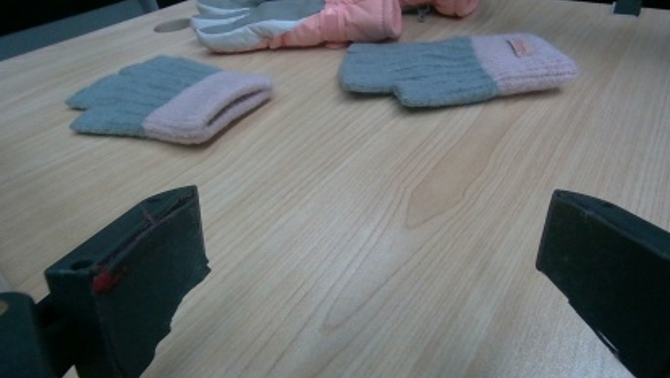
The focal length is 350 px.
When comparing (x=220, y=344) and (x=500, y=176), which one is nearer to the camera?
(x=220, y=344)

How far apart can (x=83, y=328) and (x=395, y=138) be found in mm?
181

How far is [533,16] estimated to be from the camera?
345 mm

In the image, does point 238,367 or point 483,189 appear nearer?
point 238,367

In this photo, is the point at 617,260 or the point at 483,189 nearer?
the point at 617,260

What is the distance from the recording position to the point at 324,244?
15.8 centimetres

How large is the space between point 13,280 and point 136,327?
0.456 ft

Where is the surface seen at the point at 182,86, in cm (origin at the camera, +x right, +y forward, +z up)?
(-11.5, 26.5, 7.7)

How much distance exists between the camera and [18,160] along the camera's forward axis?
0.23 metres

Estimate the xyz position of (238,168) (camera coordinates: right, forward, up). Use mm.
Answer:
(-56, 204, 12)

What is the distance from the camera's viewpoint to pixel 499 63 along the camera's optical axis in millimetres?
241

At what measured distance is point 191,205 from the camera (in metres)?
0.09

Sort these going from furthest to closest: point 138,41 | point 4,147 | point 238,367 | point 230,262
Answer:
point 138,41
point 4,147
point 230,262
point 238,367

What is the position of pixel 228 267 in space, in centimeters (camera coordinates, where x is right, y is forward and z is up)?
(-4.6, 15.3, -3.4)

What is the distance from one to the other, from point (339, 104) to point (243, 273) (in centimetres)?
14.5

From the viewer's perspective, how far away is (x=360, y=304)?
5.32 inches

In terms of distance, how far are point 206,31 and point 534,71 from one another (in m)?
0.28

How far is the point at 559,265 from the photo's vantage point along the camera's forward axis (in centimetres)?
8.1

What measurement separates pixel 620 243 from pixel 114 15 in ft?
5.87

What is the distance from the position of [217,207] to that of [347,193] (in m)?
0.07

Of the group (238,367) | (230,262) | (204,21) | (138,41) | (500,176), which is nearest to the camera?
(238,367)

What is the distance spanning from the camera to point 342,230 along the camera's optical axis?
0.535 feet

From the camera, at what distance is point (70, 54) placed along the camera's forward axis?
1.247ft
